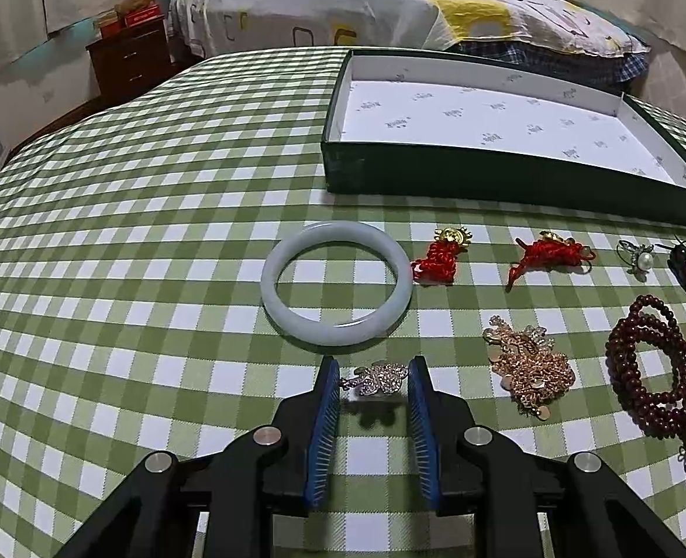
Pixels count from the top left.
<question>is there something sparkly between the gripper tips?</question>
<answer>Yes, a sparkly silver piece of jewelry is between the gripper tips.</answer>
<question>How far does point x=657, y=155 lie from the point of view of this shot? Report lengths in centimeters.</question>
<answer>around 25 cm</answer>
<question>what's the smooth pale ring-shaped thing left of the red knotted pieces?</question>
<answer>It's a pale bangle bracelet that looks like jade.</answer>
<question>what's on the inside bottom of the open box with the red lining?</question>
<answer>The box's lining is white, not red, and it has a small grey printed pattern on the bottom.</answer>
